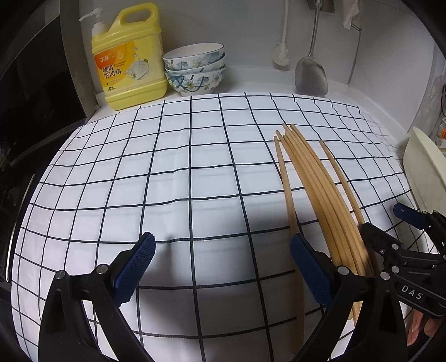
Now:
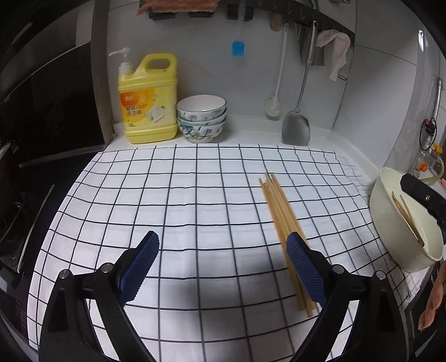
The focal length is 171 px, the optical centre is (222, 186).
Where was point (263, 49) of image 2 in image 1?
out of view
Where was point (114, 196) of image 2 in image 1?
[88, 173]
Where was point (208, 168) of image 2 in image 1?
[207, 122]
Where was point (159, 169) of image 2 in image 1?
[142, 130]
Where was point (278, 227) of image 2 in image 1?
[312, 194]
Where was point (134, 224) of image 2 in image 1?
[106, 206]
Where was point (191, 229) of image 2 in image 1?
[183, 205]
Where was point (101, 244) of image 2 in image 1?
[69, 239]
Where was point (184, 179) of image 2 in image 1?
[174, 138]
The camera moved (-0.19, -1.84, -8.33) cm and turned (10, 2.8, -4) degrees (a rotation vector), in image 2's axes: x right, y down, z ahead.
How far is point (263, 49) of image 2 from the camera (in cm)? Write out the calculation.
In image 1: out of view, so can't triangulate
Depth ≈ 33.1 cm
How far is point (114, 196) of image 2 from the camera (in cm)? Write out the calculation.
In image 1: (88, 173)
Lens distortion: too large to triangulate
Depth ≈ 25.1 cm
